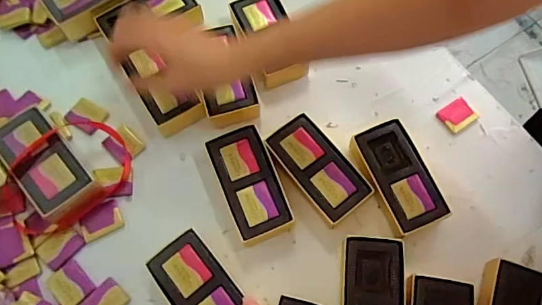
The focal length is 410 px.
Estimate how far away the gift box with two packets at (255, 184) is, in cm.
42.8
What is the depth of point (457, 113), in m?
0.473
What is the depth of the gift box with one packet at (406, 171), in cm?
43.1
